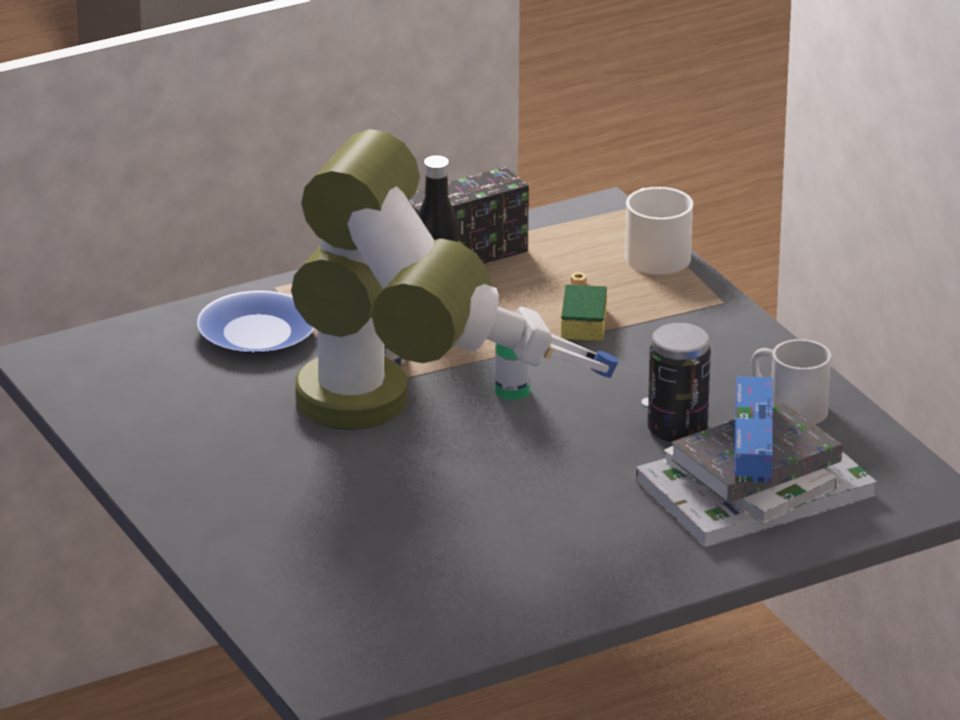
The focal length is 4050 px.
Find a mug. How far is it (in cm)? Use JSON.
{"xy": [799, 376], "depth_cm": 511.2}
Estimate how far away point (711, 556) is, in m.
4.89
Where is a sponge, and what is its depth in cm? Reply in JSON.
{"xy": [584, 312], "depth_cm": 532.2}
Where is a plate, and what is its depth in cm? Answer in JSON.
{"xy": [253, 321], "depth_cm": 536.5}
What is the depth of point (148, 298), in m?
5.78
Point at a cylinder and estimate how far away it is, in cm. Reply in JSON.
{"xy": [606, 361], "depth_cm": 500.2}
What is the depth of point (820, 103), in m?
5.71
